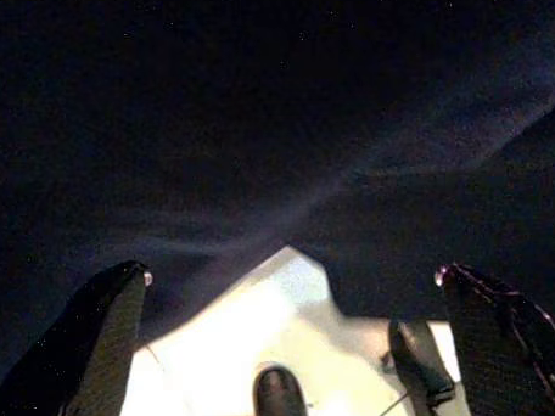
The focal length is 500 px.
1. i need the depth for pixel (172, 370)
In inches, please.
26
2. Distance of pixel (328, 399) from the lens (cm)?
68
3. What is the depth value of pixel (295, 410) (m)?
0.65
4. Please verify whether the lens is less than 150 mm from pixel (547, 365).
Yep
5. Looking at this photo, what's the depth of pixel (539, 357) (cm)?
8
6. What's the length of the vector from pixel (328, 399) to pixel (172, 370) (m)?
0.22
